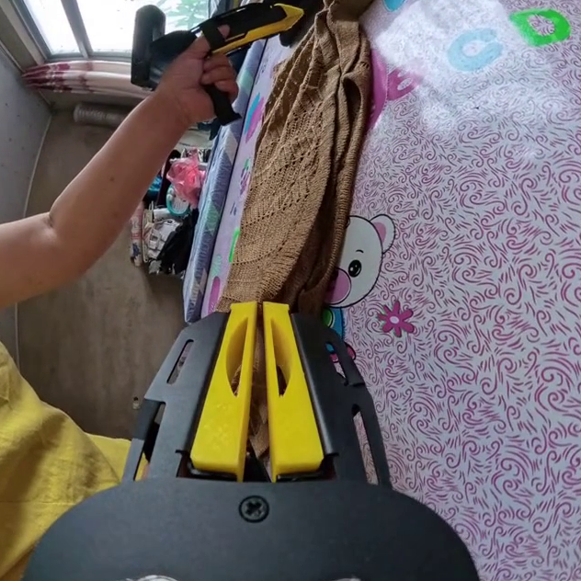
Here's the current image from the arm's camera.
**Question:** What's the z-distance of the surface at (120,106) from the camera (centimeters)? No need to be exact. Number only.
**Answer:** 239

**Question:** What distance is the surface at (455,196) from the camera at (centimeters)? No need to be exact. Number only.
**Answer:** 20

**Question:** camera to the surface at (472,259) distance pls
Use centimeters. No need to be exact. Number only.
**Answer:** 18

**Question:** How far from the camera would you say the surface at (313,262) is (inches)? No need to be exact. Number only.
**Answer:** 14

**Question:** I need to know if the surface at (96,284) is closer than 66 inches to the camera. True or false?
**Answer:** False

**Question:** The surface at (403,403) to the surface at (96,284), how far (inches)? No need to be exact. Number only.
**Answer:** 146

